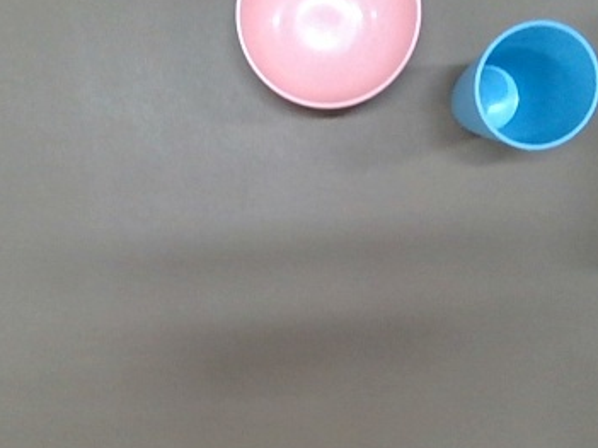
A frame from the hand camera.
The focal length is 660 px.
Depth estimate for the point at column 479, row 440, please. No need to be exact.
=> 587 mm
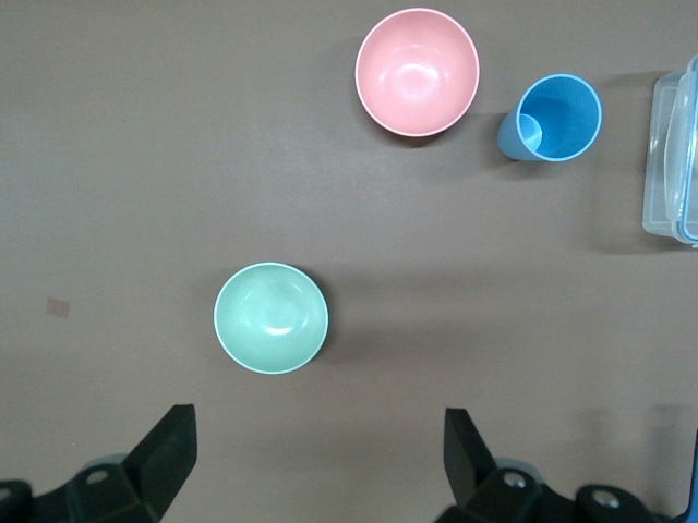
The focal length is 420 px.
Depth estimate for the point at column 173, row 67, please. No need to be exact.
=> 517 mm
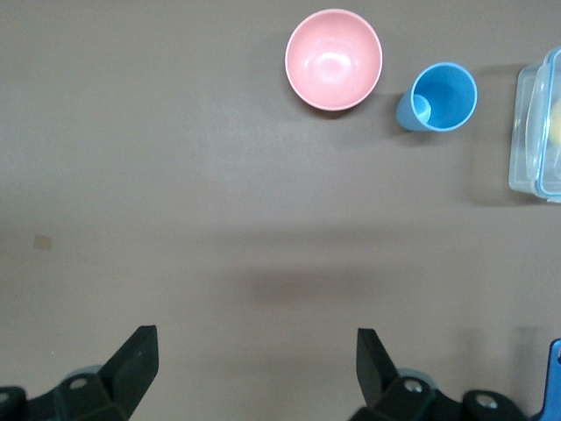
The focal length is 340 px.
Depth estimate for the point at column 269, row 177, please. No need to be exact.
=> 542 mm
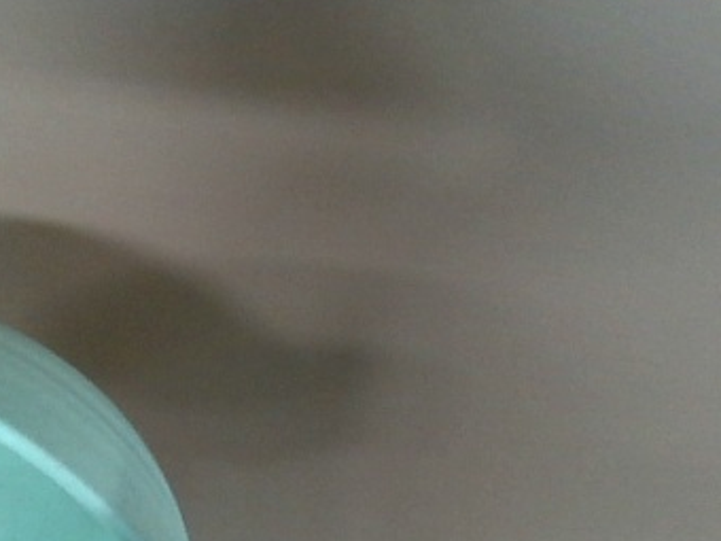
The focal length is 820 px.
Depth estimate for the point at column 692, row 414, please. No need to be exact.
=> 215 mm
